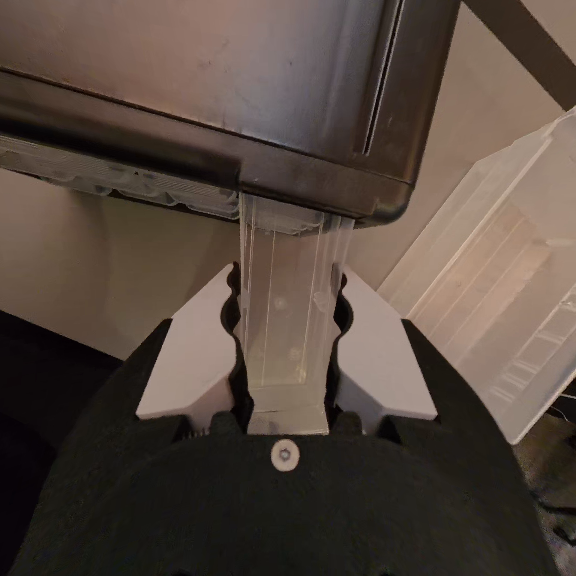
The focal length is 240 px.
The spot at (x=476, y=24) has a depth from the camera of 287 mm.
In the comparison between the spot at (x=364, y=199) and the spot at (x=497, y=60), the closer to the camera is the spot at (x=364, y=199).
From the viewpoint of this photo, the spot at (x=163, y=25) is 71 mm away.
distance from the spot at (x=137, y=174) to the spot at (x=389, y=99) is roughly 119 mm
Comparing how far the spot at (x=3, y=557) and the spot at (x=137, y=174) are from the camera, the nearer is the spot at (x=137, y=174).
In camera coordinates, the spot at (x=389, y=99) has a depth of 85 mm.
